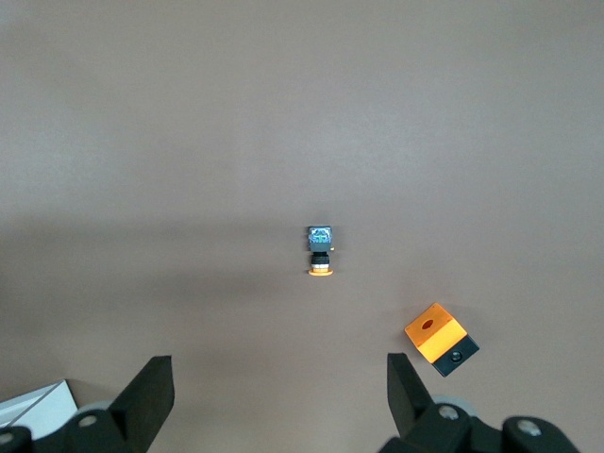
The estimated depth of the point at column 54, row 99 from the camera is 56.6 cm.
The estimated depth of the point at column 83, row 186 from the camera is 58.3 cm.
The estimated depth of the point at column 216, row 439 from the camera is 64.1 cm.
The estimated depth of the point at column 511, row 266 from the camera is 59.6 cm.
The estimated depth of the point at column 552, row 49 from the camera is 55.1 cm.
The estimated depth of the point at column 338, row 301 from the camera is 60.6 cm.
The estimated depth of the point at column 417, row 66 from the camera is 55.5 cm.
